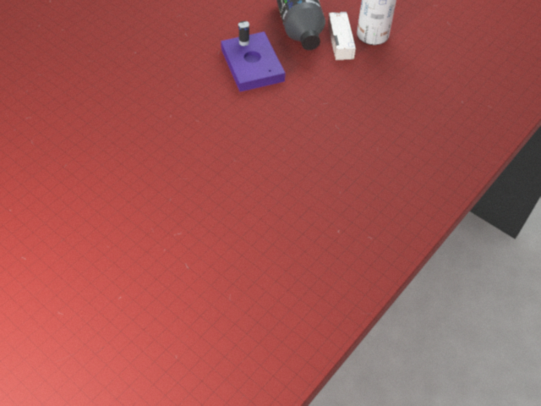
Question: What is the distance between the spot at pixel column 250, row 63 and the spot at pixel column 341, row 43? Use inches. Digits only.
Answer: 5.9

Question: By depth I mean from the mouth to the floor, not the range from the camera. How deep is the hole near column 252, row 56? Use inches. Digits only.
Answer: 0.3

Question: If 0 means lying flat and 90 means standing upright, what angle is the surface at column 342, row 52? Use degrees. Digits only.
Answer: 88

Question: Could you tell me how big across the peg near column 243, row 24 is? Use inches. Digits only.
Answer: 0.7

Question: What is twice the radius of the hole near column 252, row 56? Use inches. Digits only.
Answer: 1.1

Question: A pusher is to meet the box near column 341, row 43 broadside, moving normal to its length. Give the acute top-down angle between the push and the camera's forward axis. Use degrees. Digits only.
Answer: 85

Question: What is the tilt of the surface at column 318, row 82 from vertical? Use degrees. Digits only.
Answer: 90

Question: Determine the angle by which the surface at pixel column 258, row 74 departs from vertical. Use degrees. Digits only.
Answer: 89

